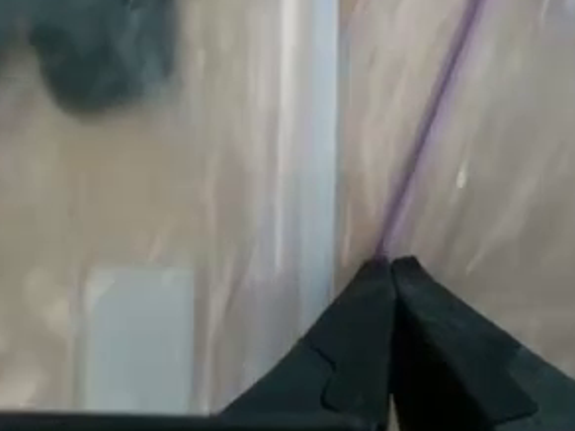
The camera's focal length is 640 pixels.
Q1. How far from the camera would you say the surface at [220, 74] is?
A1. Around 11.9 cm.

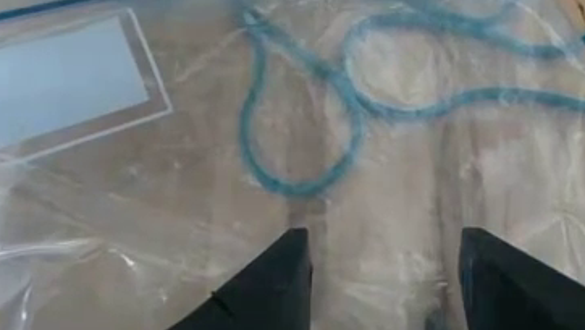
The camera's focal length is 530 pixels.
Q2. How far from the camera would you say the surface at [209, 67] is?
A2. Around 13.2 cm.

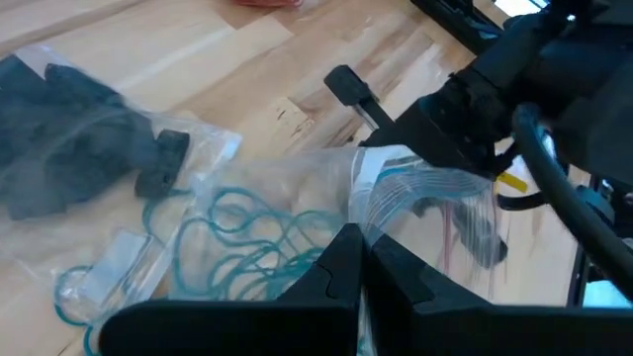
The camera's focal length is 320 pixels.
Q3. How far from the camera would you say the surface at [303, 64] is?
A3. Around 35.2 cm.

